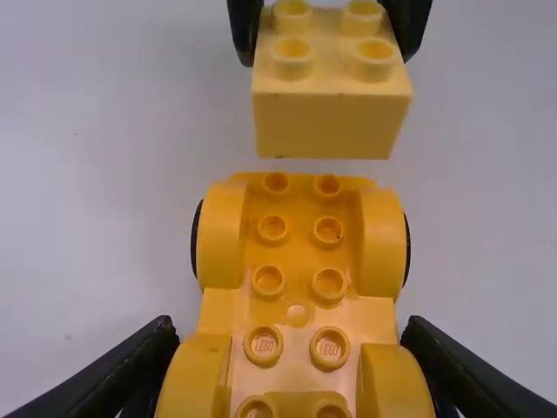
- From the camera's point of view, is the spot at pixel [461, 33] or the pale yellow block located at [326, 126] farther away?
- In this photo, of the pale yellow block located at [326, 126] and the spot at pixel [461, 33], the more distant one is the spot at pixel [461, 33].
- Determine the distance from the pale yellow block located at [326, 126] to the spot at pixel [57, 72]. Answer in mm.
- In the real scene, the pale yellow block located at [326, 126] and the spot at pixel [57, 72] are separated by 174 mm, point to point.
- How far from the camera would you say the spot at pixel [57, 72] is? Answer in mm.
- Looking through the camera, the spot at pixel [57, 72] is about 176 mm away.
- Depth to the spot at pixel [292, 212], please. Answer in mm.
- The photo places the spot at pixel [292, 212] at a depth of 105 mm.
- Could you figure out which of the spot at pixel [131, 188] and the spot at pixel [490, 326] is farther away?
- Ranking the spot at pixel [131, 188] and the spot at pixel [490, 326] by depth, the farther comes out as the spot at pixel [131, 188].
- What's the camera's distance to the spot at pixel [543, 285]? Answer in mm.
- The distance from the camera to the spot at pixel [543, 285] is 115 mm.
